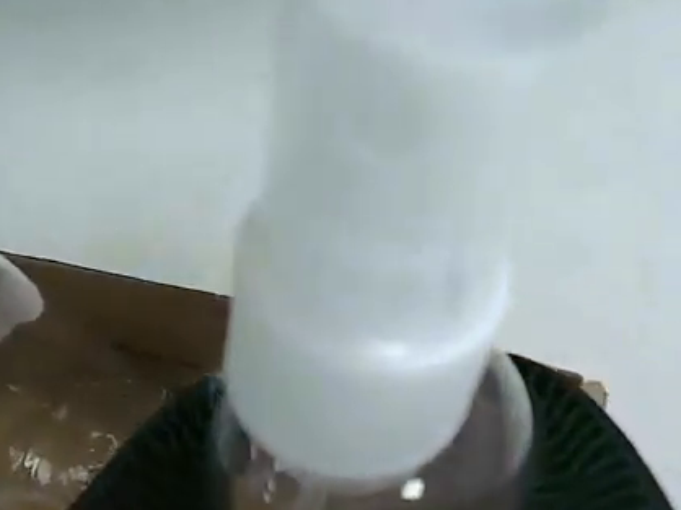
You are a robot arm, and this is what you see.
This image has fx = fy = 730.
The surface at (644, 65) appears at a camera distance of 226 millimetres.
The z-distance from the camera to the surface at (595, 127) is 218 millimetres.
The distance between the lens and the surface at (515, 295) is 196 millimetres.
When the surface at (667, 481) and the surface at (72, 222) are compared by distance to the camera, the closer is the surface at (667, 481).
The distance between the lens and the surface at (100, 101) is 249 millimetres.
Going straight from the surface at (644, 65) to the surface at (515, 295) covers 90 millimetres.
